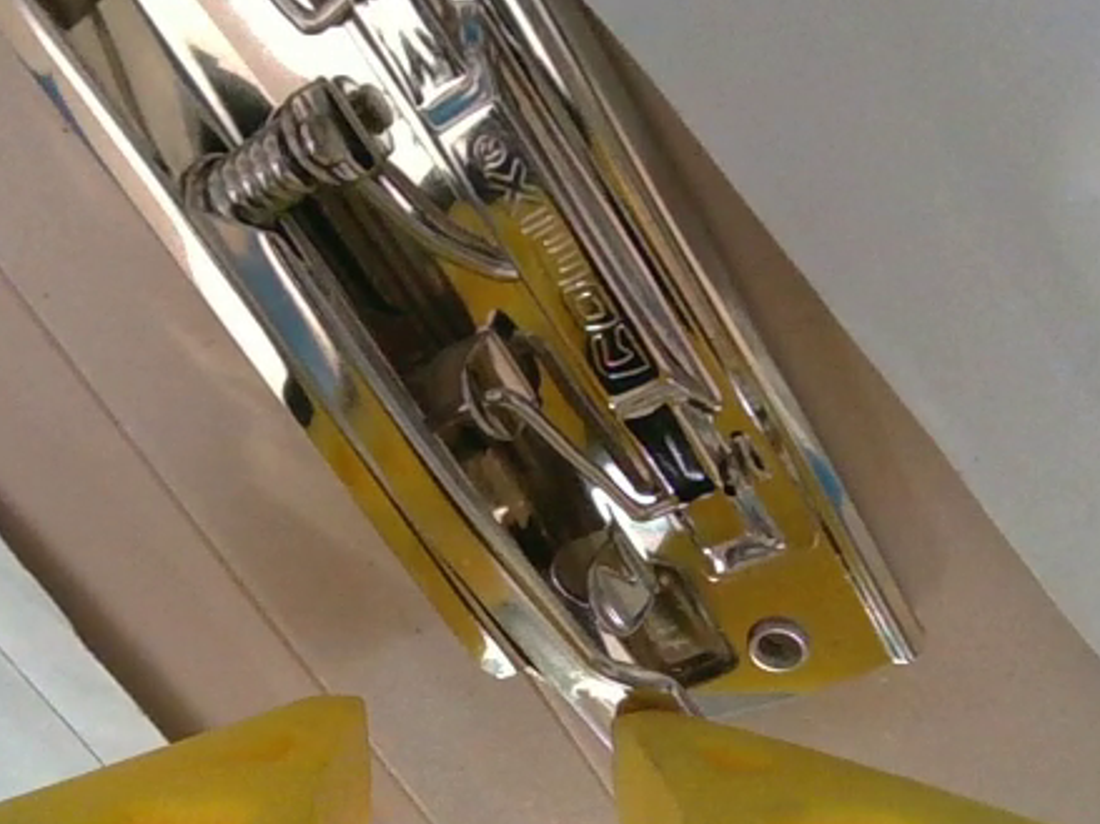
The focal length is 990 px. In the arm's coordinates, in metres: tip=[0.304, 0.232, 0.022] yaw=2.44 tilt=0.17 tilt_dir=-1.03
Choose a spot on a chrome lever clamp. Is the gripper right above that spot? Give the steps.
Chrome lever clamp: pixel (469, 296)
Spot straight below the gripper: (515, 692)
Offset right in the picture ≈ -0.005 m
Offset up in the picture ≈ 0.043 m
Picture right, in the arm's axes = (cos(yaw), sin(yaw)) = (cos(2.44), sin(2.44)) = (-0.764, 0.645)
Picture up, in the arm's axes = (-sin(yaw), cos(yaw)) = (-0.645, -0.764)
Move = offset right × picture right + offset up × picture up = -0.005 × (-0.764, 0.645) + 0.043 × (-0.645, -0.764) = (-0.024, -0.036) m
Target = tip + move = (0.304, 0.232) + (-0.024, -0.036) = (0.280, 0.196) m
Length of the move = √((-0.024)² + (-0.036)²) = 0.043 m
Lined up (within 0.02 m)? 0.043 ≥ 0.02, so no
